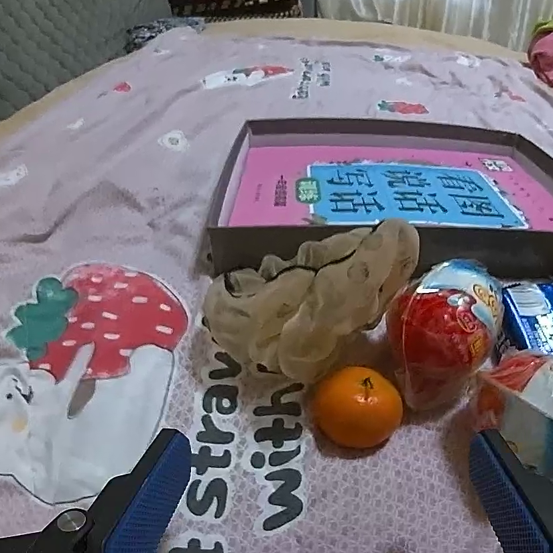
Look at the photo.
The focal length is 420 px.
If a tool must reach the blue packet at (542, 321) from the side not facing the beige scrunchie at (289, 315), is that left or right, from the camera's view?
Right

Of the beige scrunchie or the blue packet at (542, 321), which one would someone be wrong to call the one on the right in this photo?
The beige scrunchie

